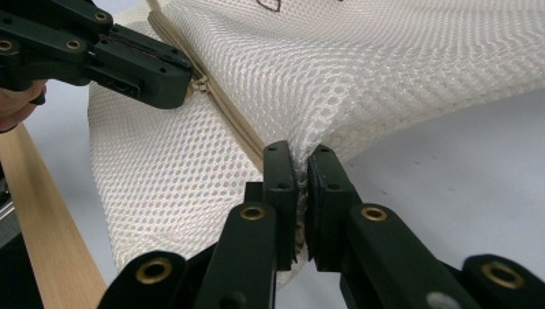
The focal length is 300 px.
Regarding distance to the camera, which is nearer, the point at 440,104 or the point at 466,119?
the point at 440,104

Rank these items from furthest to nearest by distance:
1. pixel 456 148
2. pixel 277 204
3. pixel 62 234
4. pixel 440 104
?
pixel 62 234
pixel 456 148
pixel 440 104
pixel 277 204

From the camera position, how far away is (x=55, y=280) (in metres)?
0.22

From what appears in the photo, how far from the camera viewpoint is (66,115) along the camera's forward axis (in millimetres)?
306

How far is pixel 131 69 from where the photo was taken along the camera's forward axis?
4.62 inches

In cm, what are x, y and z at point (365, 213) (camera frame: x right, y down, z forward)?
(2.2, 1.4, 6.9)

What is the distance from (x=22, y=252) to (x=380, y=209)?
34.6 cm

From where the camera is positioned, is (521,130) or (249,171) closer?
(249,171)

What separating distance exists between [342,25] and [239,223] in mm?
205

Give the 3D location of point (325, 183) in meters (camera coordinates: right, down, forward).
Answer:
(0.014, 0.008, 0.078)

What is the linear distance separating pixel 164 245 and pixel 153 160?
0.160 feet

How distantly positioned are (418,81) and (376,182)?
0.09 meters

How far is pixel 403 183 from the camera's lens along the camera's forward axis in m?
0.17

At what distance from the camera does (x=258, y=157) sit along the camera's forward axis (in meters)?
0.12

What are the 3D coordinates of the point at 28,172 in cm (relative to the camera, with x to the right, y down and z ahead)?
(-23.6, 1.8, 28.2)

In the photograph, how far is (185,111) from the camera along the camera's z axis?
0.16 m

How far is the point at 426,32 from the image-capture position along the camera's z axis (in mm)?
194

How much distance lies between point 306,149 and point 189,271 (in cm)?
5.6

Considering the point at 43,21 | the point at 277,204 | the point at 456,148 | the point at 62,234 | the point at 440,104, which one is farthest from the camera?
the point at 62,234

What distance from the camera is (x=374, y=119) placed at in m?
0.11

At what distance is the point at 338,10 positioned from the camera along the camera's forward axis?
0.779ft

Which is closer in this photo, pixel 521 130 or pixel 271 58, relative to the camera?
pixel 271 58

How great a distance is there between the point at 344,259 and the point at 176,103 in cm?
10.4
